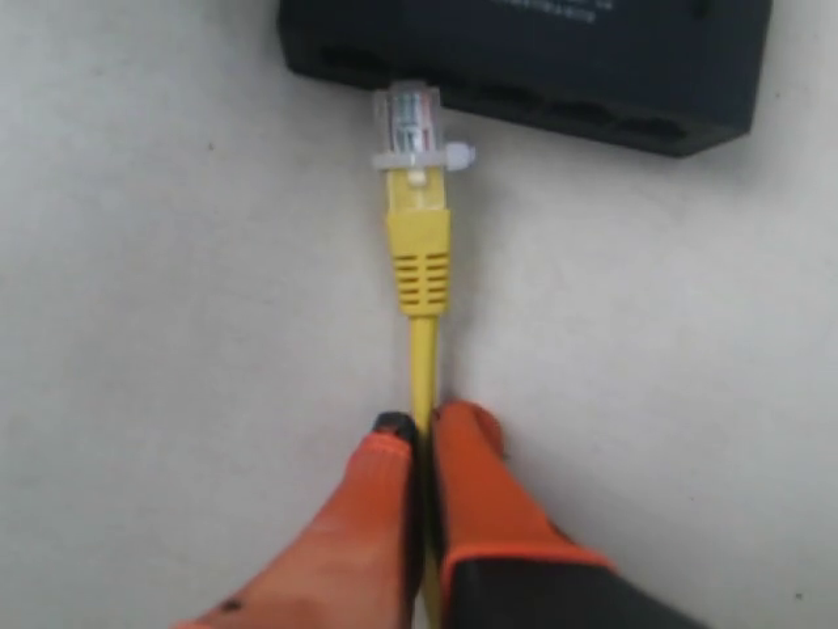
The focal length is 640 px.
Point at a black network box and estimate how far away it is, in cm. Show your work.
Position in the image: (650, 75)
Edge pixels: (320, 77), (758, 77)
Span in pixels = 758 - 320 = 438 px
Real span ≈ 7.9 cm
Depth = focal length × real span / span in pixels = 640 × 7.9 / 438 = 11.5 cm
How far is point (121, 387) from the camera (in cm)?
12.3
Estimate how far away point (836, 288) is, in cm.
13.8
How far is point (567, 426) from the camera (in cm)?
13.2
